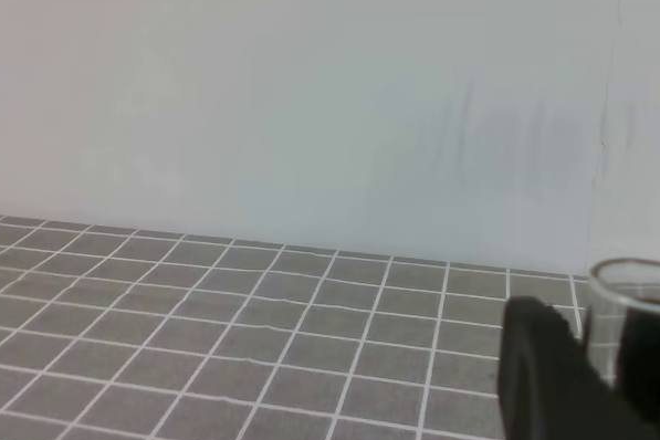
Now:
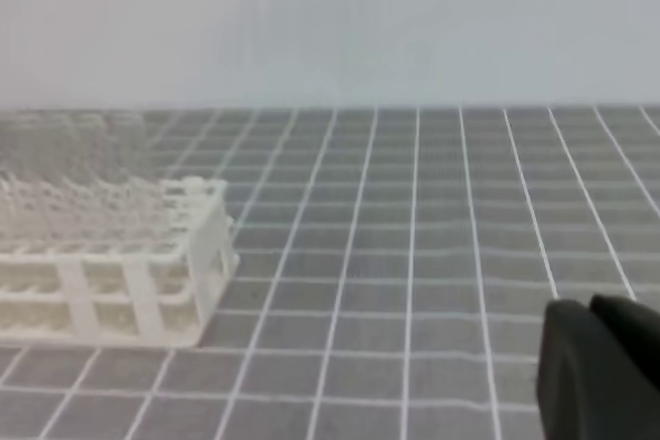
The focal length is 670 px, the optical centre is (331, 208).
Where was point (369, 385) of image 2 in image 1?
out of view
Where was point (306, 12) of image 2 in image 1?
[543, 148]
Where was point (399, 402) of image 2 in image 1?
out of view
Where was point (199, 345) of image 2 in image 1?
out of view
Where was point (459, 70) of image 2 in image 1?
out of view
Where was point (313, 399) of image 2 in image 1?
out of view
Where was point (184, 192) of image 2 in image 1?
out of view
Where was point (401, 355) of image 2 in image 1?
out of view
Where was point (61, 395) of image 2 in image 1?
out of view
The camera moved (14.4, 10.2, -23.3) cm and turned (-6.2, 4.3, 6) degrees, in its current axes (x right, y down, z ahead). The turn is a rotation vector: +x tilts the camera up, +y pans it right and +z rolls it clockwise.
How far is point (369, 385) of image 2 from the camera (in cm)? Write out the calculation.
Match in image 1: out of view, so can't triangulate
Estimated depth ~ 38.0 cm
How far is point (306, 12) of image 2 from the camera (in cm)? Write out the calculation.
Match in image 1: (543, 148)
Lens distortion: small
With the camera's turn undone = (543, 148) rotated by (6.2, -4.3, -6) degrees = (481, 57)
Shift in x = 481 - 306 = 175 px
Pixels from centre = 481 - 331 = 150 px
Depth = (focal length * move right - pixels from centre * move ahead) / shift = (670 * 14.4 - 150 * (-23.3)) / 175 = (9648 - (-3495)) / 175 = 13143 / 175 = 75.1 cm
